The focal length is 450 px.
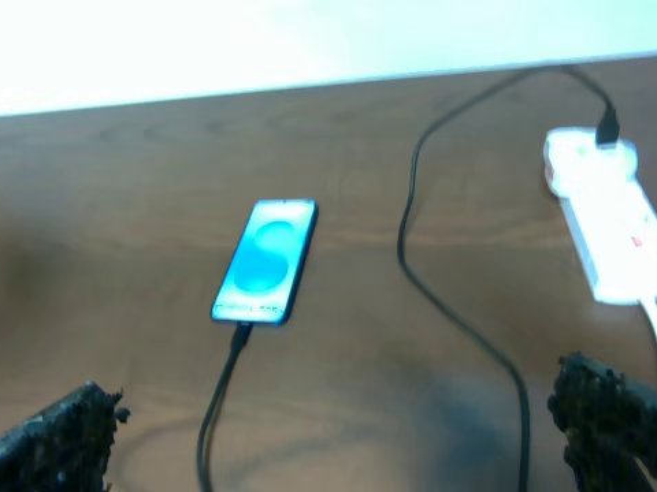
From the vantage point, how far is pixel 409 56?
2.137ft

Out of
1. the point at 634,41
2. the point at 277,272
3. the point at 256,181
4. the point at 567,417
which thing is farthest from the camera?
the point at 634,41

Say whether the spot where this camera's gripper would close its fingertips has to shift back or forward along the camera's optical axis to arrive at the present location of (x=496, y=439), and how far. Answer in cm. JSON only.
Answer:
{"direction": "forward", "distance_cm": 20.8}

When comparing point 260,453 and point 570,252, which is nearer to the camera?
point 260,453

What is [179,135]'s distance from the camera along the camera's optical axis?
0.655 metres

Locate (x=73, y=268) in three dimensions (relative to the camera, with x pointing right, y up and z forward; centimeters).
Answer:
(-28.9, -2.6, 49.1)

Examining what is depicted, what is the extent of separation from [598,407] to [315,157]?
0.507 m

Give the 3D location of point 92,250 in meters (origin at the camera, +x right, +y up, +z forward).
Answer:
(-0.275, -0.006, 0.507)

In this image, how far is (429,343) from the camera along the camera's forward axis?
14.19 inches

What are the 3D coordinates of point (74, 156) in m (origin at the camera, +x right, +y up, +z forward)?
(-0.392, 0.139, 0.669)

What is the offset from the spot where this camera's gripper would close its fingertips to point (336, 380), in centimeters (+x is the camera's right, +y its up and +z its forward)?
(0.9, -7.2, 25.6)

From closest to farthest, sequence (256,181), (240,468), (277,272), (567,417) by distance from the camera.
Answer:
(567,417) < (240,468) < (277,272) < (256,181)

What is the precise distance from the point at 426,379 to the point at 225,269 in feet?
0.742

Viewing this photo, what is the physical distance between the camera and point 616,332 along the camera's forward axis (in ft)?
1.122

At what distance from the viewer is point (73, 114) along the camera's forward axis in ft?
2.553

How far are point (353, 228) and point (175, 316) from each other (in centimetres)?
19.7

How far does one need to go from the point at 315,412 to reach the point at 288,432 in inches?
0.98

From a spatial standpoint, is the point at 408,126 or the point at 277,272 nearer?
the point at 277,272

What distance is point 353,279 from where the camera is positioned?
419 millimetres

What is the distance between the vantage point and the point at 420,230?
449 millimetres

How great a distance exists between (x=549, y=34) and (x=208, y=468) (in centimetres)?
65.9

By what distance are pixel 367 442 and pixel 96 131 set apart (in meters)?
0.656

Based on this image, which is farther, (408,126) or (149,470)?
(408,126)

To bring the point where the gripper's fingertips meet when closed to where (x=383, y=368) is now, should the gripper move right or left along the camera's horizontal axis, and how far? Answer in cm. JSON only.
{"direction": "right", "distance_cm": 4.7}

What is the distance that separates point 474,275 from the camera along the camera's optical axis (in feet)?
1.311

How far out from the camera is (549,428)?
302mm

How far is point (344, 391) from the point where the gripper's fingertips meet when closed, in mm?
261
